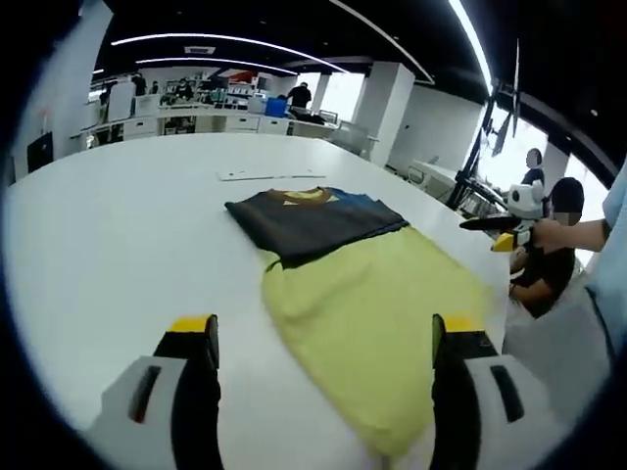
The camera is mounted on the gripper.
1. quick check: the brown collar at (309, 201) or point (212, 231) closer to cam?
point (212, 231)
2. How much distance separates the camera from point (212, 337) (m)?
0.079 m
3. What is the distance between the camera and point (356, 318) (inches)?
7.7 in
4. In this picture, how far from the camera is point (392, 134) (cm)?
411.7 cm
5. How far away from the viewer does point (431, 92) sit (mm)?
3684 mm
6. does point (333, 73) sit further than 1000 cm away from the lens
no
